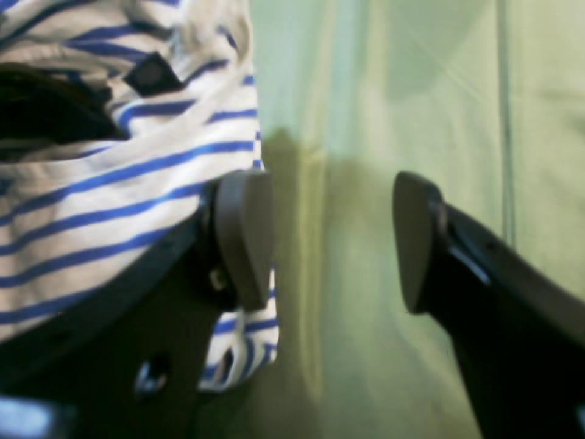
Find the real distance, not the image one, between point [169, 328] and the table @ [356, 366].
A. 3.4in
B. 5.9in
-> B
Is point [169, 328] further away from the camera than point [518, 203]?
A. No
B. Yes
-> A
From the viewpoint of this shot, is point [316, 272] under 10in away?
A. No
B. Yes
-> B
the depth at the table @ [356, 366]?
A. 7.7in
B. 15.4in
-> A
Tell me which of point [456, 93] and point [531, 207] is more distant from the lens.
A. point [531, 207]
B. point [456, 93]
-> B
what is distance of point [505, 71] to the camera
A. 4.1in
B. 9.0in
-> B
Tell me the distance from the viewpoint to point [485, 363].
A. 1.2in
B. 2.7in
-> B
